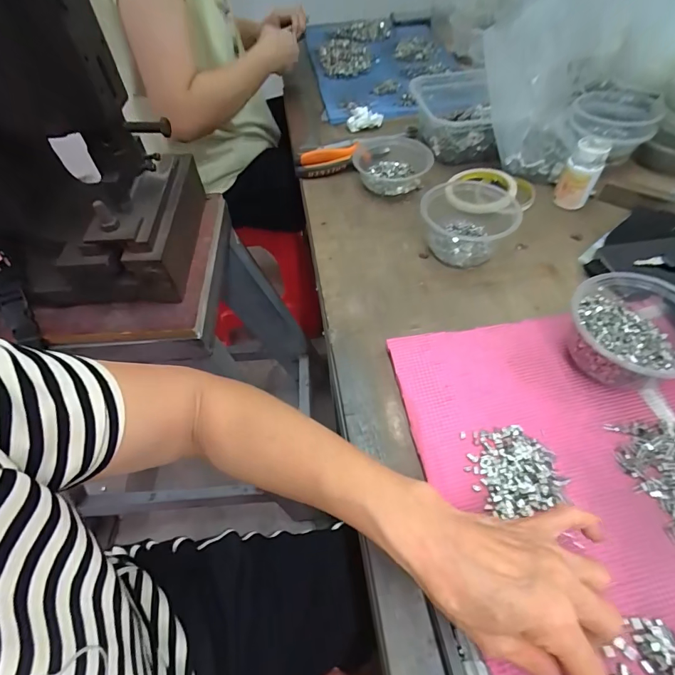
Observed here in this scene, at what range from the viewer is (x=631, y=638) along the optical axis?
0.874 feet

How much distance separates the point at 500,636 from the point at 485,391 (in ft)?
0.660

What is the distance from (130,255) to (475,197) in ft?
1.480

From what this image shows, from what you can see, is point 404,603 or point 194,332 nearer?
point 404,603

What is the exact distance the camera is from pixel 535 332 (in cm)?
42.2

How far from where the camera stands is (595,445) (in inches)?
13.72

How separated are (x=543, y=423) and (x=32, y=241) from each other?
0.624m

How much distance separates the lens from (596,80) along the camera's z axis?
61.0 cm

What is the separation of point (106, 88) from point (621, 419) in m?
0.613

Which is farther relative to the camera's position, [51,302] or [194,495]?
[194,495]

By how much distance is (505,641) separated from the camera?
0.232 m

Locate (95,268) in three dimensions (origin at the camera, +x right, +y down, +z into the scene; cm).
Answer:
(-28.5, -8.1, 47.0)

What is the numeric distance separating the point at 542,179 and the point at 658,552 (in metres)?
0.498

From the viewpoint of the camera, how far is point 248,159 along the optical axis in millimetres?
853

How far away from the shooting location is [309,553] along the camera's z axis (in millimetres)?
539

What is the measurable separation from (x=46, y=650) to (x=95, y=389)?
0.416 feet

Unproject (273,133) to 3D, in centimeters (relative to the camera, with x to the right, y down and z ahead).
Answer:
(-14.5, -46.3, 90.5)

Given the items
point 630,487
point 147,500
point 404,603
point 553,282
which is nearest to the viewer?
point 404,603

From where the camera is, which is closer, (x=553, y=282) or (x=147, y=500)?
(x=553, y=282)

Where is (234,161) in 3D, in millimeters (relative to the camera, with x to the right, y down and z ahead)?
(-215, -367, 835)

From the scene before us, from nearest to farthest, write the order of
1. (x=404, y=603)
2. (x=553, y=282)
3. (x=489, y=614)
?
(x=489, y=614)
(x=404, y=603)
(x=553, y=282)

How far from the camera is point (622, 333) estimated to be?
36.1 centimetres

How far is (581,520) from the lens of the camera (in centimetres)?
26.3
